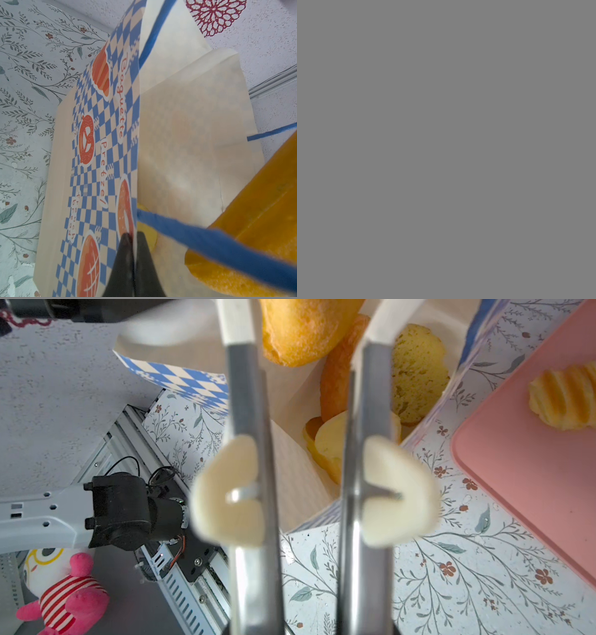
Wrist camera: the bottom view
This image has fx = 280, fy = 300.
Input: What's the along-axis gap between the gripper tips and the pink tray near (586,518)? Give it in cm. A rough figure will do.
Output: roughly 15 cm
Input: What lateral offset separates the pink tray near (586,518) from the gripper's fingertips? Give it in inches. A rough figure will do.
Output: right 11 in
